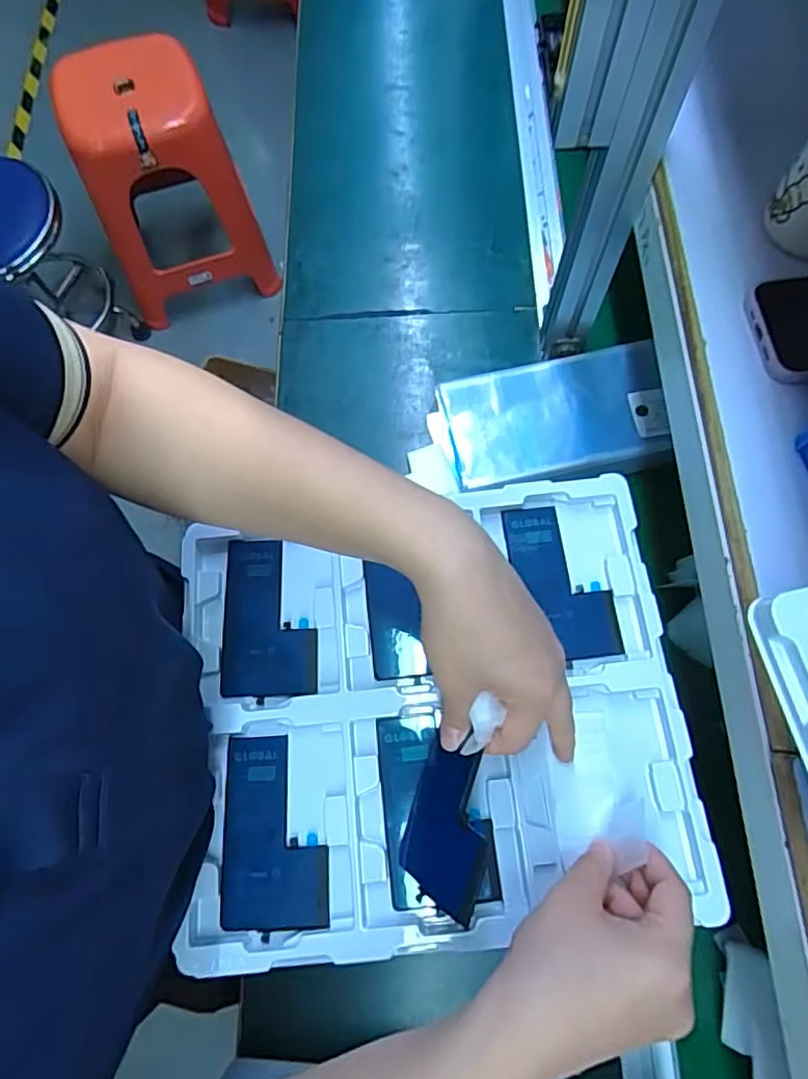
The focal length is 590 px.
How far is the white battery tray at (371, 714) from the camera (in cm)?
38.5
